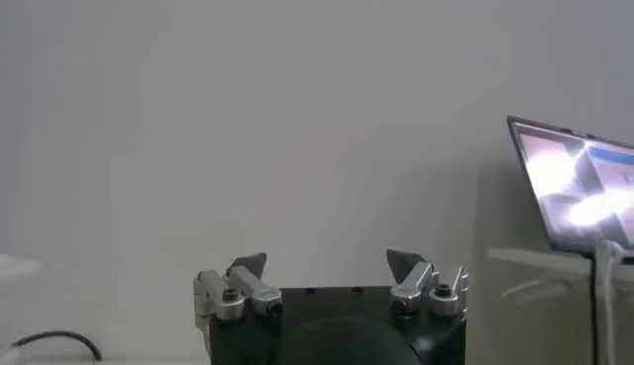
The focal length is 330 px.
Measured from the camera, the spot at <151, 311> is 52 centimetres away.
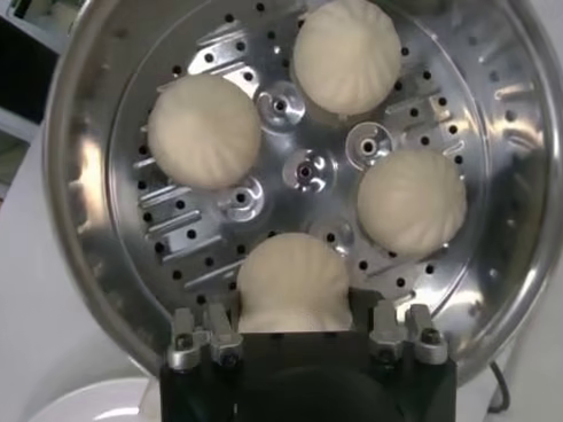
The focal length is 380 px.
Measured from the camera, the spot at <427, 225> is 24 centimetres away.
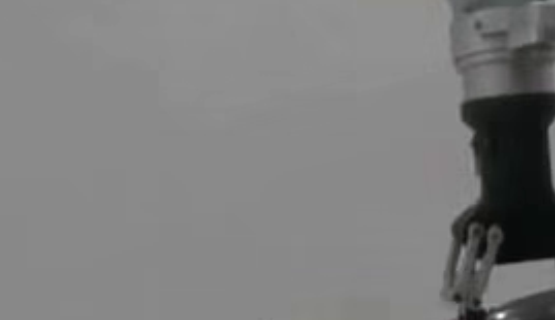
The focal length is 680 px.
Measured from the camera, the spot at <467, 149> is 75 centimetres away.
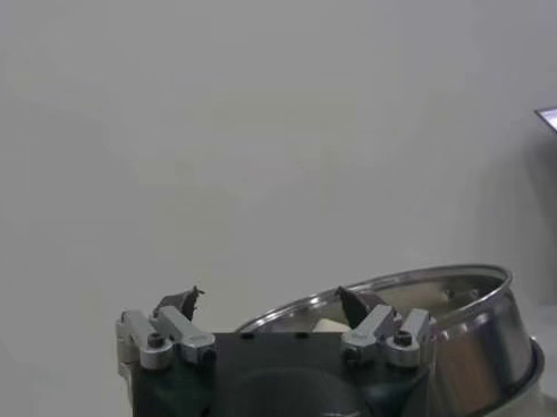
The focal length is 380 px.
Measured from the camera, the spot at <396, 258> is 85 centimetres away.
